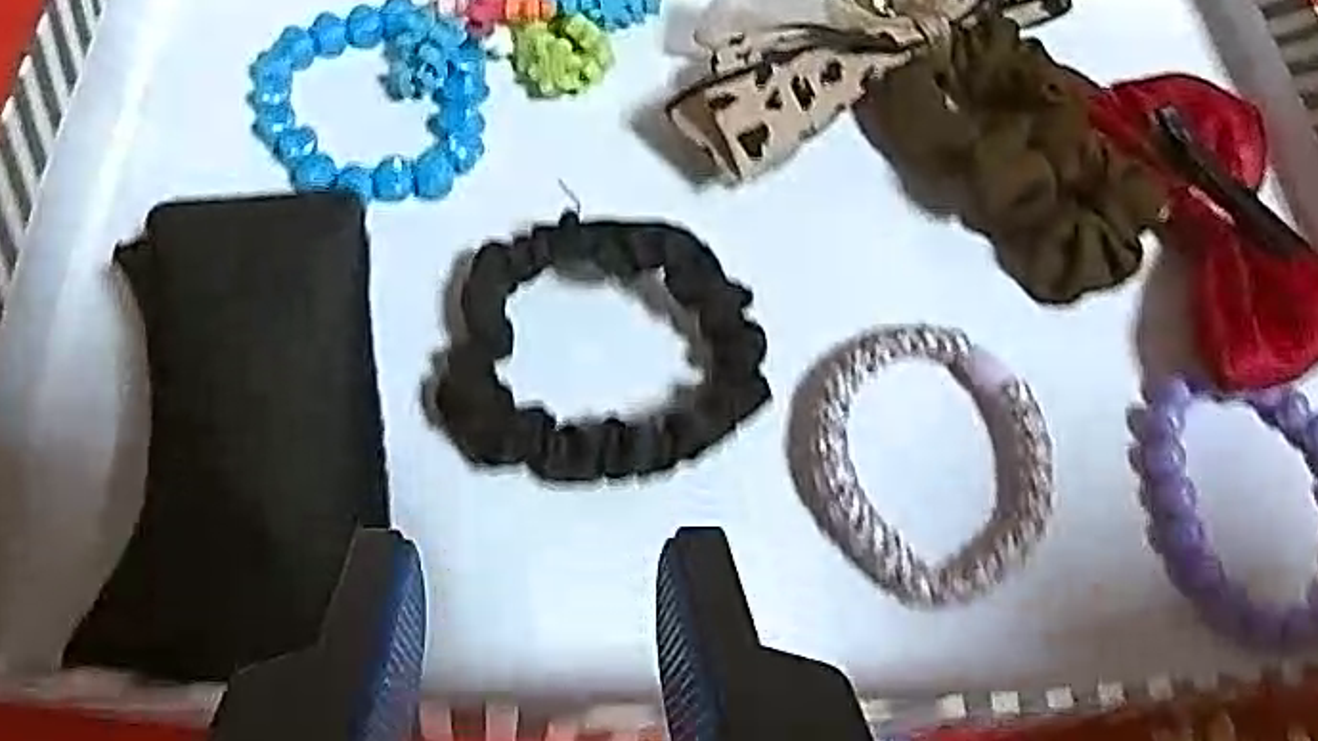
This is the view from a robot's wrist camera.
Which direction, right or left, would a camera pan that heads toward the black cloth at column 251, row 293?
left
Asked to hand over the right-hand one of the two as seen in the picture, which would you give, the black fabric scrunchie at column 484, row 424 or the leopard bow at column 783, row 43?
the leopard bow
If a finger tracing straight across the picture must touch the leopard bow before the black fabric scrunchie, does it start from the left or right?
right
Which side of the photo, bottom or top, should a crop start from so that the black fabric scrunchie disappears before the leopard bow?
bottom
